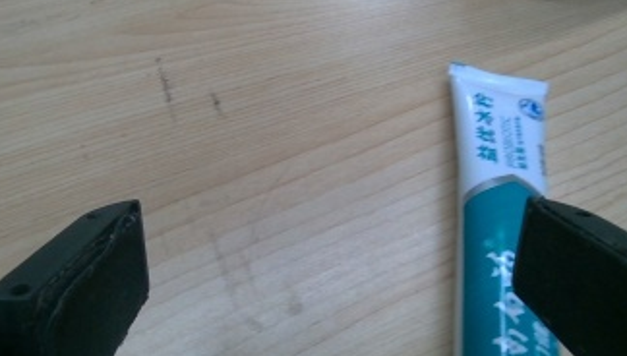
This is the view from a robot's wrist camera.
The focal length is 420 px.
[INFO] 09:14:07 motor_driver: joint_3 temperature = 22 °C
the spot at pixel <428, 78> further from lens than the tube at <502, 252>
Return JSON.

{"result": true}

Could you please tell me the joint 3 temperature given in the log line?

The joint 3 temperature in the log line is 22 °C.

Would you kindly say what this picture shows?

The picture shows a teal and white tube lying on a pale wood-grain surface, with two dark gripper fingers at the edges.

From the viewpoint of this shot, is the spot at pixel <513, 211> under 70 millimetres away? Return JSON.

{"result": false}

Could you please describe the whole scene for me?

A white and teal tube with printed characters lies on a light wood-grain surface, on the right side of the view. Two dark gripper fingers reach in from the lower left and lower right, and the right one covers part of the tube. The surface has a few small dark marks and faint smudges.

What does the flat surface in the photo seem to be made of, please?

Light-coloured wood or wood-look laminate

